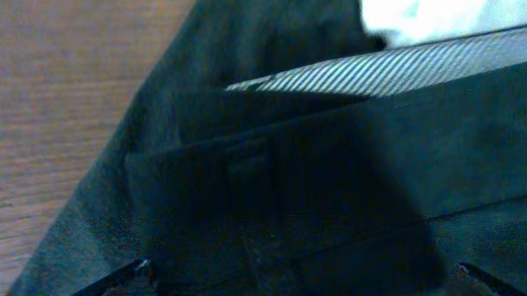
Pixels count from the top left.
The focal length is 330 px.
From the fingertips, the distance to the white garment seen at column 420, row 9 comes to 11.6 cm.
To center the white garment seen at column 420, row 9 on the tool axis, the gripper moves 4.9 cm right and 7.1 cm up.
